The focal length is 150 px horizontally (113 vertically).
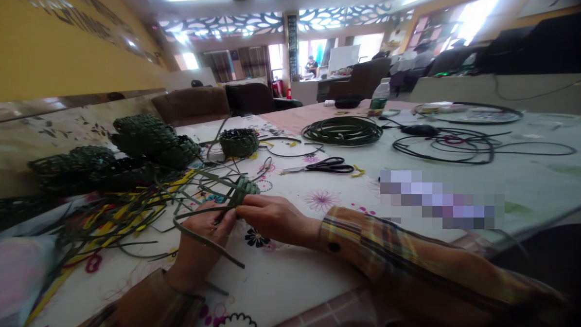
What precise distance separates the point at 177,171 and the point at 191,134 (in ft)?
1.316

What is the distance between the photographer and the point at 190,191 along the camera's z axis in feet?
1.376

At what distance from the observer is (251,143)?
0.532 metres

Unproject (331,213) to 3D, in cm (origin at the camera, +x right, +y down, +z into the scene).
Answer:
(6.7, 11.5, 28.1)

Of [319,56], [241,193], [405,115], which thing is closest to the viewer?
[241,193]

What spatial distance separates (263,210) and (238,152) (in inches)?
15.28

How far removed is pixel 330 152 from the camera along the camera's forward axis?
0.579 m

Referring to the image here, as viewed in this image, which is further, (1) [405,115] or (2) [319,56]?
(2) [319,56]

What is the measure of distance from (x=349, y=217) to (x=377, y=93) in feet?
2.764

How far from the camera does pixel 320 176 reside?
0.446 metres

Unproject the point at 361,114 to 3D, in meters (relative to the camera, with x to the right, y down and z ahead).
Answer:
(0.390, -0.375, 0.963)

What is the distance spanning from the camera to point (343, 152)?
0.573m

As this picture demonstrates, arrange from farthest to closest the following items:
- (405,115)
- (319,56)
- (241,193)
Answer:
(319,56)
(405,115)
(241,193)

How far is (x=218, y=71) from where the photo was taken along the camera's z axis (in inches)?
175.78

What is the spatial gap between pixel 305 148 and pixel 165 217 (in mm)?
522

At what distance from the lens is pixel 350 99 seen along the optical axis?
1.104 metres

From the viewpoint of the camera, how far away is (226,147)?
0.527 metres

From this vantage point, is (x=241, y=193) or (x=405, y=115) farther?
(x=405, y=115)

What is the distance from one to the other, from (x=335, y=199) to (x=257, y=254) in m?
0.220

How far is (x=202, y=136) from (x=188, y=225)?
28.58 inches

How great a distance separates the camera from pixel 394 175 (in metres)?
0.417

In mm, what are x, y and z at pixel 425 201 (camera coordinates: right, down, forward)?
(280, 106, 387)
